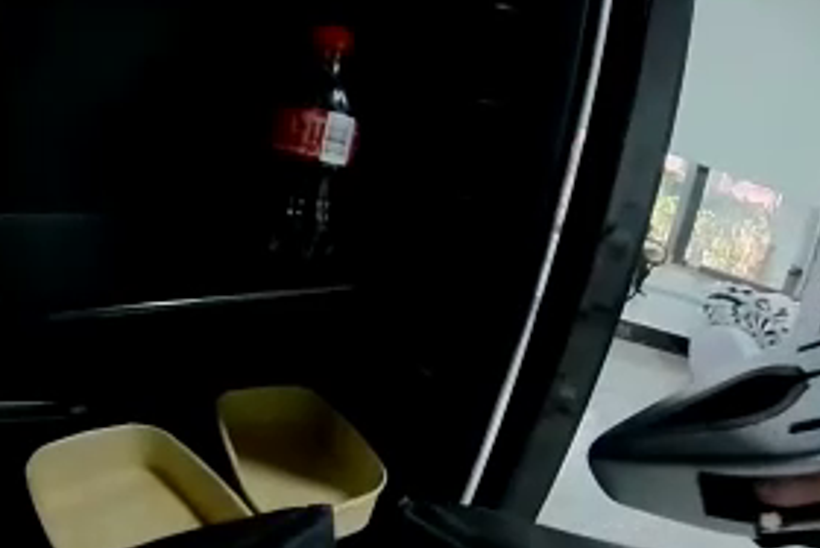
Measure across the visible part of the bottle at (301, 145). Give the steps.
Physical span ≈ 4.9 cm
Edge pixels: (273, 145), (355, 145)
Span in pixels = 355 - 273 = 82 px
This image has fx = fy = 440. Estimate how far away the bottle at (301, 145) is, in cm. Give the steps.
Distance = focal length · physical span / span in pixels = 440 · 4.9 / 82 = 26.3 cm
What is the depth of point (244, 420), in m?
0.372
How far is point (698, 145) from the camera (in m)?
1.645
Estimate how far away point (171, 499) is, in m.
0.286
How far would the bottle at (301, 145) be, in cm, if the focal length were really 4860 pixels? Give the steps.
Distance = focal length · physical span / span in pixels = 4860 · 4.9 / 82 = 290.4 cm
